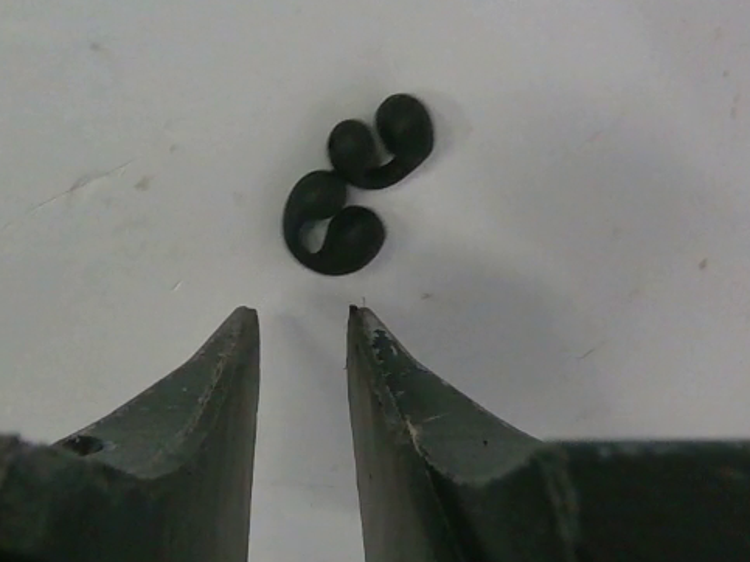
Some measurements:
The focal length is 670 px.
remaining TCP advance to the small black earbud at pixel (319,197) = 1.1in.
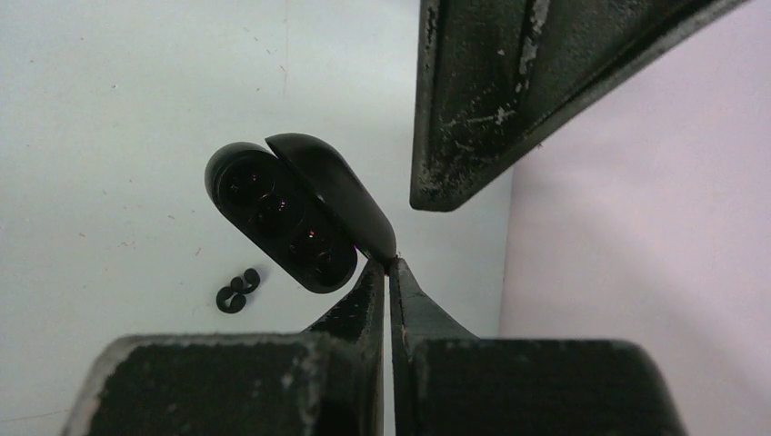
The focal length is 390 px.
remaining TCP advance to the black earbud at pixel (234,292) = 3.8in.
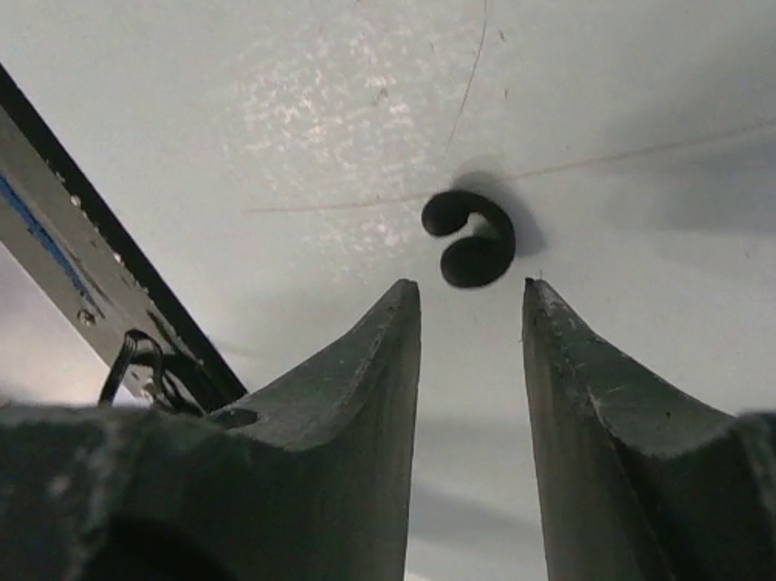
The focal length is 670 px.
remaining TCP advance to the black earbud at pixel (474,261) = 0.8in.
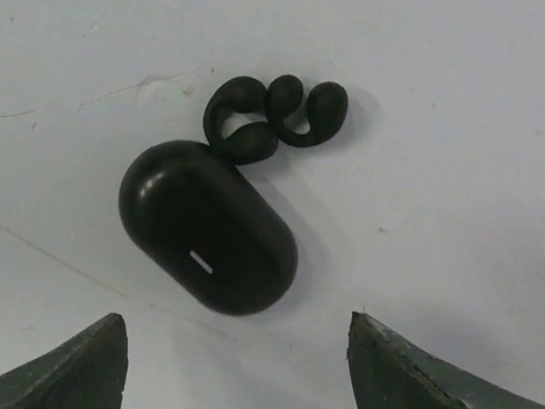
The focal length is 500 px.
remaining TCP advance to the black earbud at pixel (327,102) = 2.3in.
